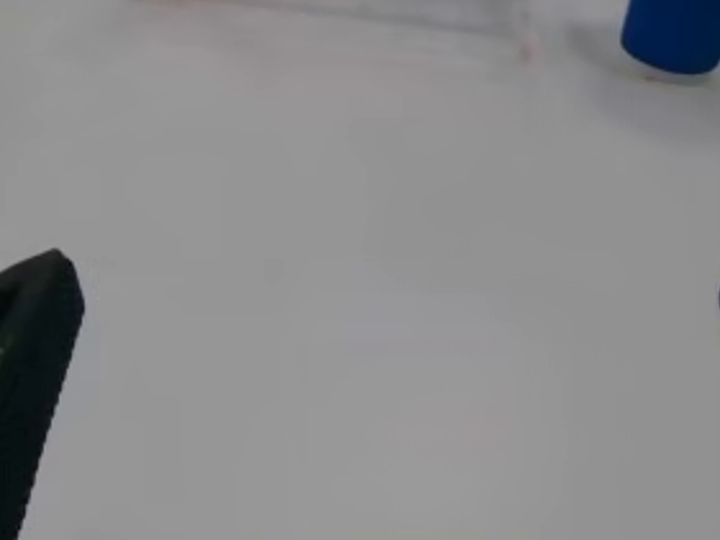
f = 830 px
the point at [454, 159] z-depth:
410 millimeters
the point at [447, 116] depth from viewpoint:
441 millimeters
distance between the point at [413, 395] and the point at [447, 116]:
195 millimeters
camera range to the point at [275, 182]:
378 millimeters
3D distance between the point at [385, 451] and the point at [454, 159]:
182 millimeters
the point at [413, 395] or the point at [265, 165] farther away:
the point at [265, 165]
the point at [88, 413] depth:
270 millimeters
the point at [385, 451] depth estimate:
273 millimeters
